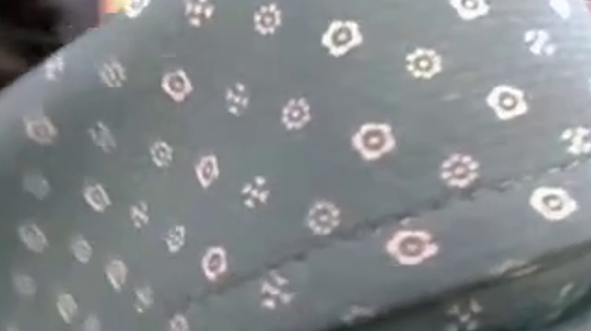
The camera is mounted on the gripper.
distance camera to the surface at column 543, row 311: 0.062 meters.
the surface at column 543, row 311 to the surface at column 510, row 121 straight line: 0.021 meters.
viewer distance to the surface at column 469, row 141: 0.066 meters.
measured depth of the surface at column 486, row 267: 0.060 meters.
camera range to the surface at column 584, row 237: 0.061 meters.
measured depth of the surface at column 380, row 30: 0.070 meters.
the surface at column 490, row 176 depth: 0.064 meters.
